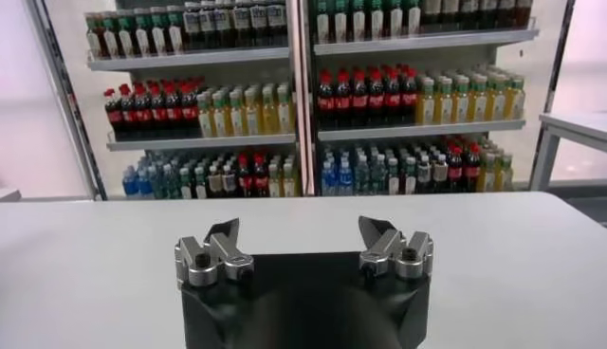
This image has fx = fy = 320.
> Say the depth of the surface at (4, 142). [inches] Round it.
86
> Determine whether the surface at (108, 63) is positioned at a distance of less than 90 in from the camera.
Yes
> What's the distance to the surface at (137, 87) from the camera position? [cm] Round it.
149
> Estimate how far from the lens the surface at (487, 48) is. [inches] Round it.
61
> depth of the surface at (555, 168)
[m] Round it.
2.06
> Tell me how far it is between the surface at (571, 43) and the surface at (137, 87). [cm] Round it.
233
